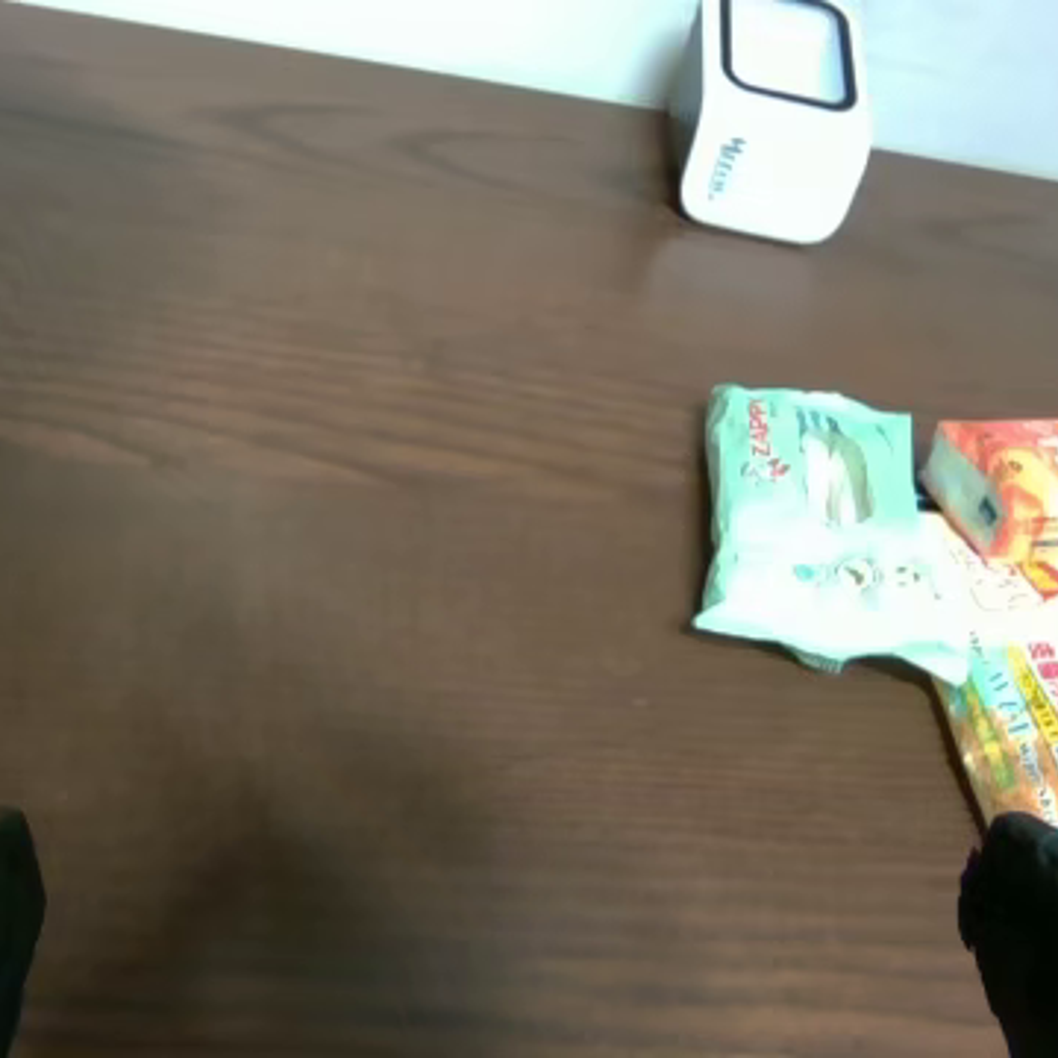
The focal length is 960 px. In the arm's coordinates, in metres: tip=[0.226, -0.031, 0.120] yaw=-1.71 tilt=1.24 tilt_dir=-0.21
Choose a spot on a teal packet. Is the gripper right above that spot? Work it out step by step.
Teal packet: pixel (827, 577)
Spot straight below the gripper: below the picture
Offset right in the picture ≈ 0.127 m
Offset up in the picture ≈ 0.154 m
Picture right, in the arm's axes = (cos(yaw), sin(yaw)) = (cos(-1.71), sin(-1.71)) = (-0.139, -0.990)
Picture up, in the arm's axes = (-sin(yaw), cos(yaw)) = (0.990, -0.139)
Move = offset right × picture right + offset up × picture up = 0.127 × (-0.139, -0.990) + 0.154 × (0.990, -0.139) = (0.135, -0.147) m
Target = tip + move = (0.226, -0.031) + (0.135, -0.147) = (0.361, -0.178) m
Length of the move = √(0.135² + (-0.147)²) = 0.200 m
Lined up (within 0.02 m)? 0.200 ≥ 0.02, so no
